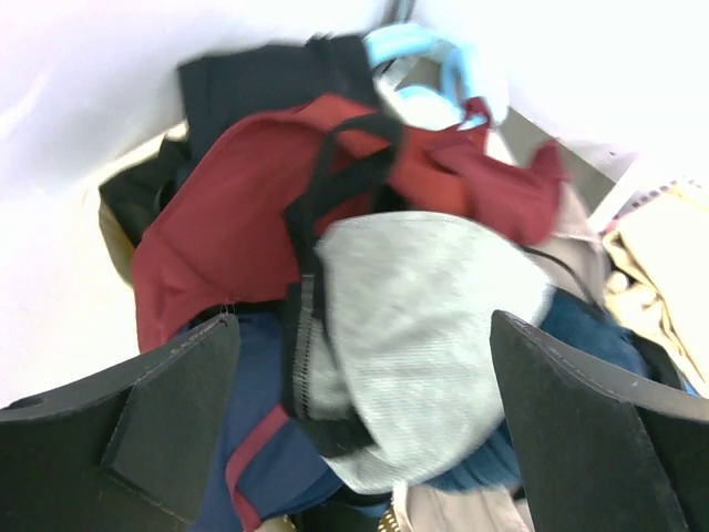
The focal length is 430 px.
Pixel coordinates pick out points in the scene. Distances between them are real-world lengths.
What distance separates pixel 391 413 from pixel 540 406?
117mm

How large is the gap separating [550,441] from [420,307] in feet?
0.422

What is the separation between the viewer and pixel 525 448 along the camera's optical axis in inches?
4.52

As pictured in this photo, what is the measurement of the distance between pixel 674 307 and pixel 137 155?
518 mm

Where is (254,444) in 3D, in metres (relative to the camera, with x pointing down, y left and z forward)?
(0.114, 0.068, 0.276)

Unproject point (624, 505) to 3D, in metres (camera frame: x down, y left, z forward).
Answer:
(0.040, -0.045, 0.072)

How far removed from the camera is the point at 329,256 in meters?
0.230

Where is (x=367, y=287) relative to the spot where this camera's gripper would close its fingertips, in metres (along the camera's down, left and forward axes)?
(-0.008, -0.003, 0.075)

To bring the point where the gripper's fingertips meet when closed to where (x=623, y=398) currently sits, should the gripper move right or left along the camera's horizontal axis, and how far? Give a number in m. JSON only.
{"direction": "right", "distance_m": 0.045}

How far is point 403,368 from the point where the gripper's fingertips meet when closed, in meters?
0.078

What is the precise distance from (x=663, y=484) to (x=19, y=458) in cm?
8.9

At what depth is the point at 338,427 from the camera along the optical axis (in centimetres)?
21.1

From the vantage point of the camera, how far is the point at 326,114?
0.277 metres

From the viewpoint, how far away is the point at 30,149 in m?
0.246

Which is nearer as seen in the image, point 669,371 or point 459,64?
point 669,371

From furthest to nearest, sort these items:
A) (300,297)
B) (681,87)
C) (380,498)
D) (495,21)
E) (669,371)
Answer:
1. (495,21)
2. (681,87)
3. (669,371)
4. (380,498)
5. (300,297)

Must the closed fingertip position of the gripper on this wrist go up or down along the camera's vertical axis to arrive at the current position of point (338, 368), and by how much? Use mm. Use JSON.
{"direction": "down", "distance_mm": 32}

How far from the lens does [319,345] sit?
22.1 centimetres

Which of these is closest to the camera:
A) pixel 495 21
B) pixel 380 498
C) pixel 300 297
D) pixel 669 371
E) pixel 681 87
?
pixel 300 297

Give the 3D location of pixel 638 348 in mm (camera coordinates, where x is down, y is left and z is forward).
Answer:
(81, -275, 424)

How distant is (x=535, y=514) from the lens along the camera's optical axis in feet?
0.358

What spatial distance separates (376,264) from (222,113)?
18.1cm

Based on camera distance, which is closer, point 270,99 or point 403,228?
point 403,228

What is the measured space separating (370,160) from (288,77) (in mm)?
129

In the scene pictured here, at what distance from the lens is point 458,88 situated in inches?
21.43

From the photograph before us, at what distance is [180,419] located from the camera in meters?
0.102

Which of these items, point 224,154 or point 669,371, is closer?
point 224,154
